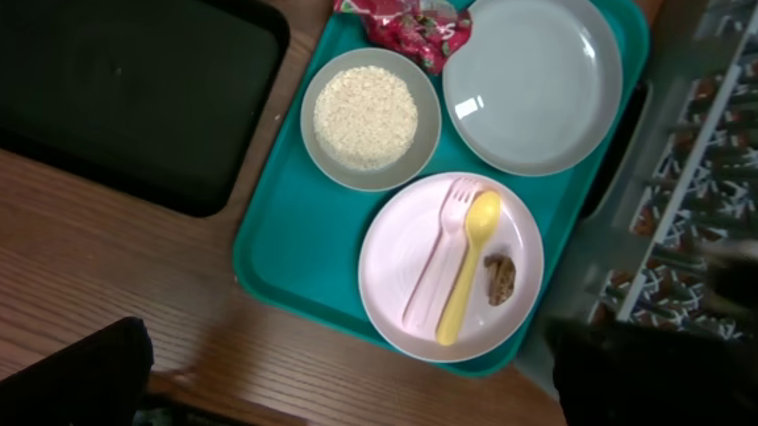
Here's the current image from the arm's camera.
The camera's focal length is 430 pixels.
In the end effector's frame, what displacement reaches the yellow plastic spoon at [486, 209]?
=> 12.9 centimetres right / 12.8 centimetres down / 29.5 centimetres forward
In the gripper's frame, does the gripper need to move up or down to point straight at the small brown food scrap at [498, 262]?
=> down
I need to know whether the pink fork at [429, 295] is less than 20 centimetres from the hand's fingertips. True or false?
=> false
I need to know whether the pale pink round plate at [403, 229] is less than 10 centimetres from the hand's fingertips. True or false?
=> false
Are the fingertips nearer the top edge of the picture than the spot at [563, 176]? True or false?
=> false
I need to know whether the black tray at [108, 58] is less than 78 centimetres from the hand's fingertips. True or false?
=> true
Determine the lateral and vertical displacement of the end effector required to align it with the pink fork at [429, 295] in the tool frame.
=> 7.5 centimetres right / 20.8 centimetres down
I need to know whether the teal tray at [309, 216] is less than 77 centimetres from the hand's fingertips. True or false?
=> true
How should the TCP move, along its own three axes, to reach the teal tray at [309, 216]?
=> 4.2 centimetres left / 12.8 centimetres down / 28.3 centimetres forward
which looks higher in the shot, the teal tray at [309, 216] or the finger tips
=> the teal tray at [309, 216]
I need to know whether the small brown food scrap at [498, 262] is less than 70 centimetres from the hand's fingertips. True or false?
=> true
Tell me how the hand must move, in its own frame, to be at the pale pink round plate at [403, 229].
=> 4.8 centimetres right / 14.5 centimetres down / 28.6 centimetres forward
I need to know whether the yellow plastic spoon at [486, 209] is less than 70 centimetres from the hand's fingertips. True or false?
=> true
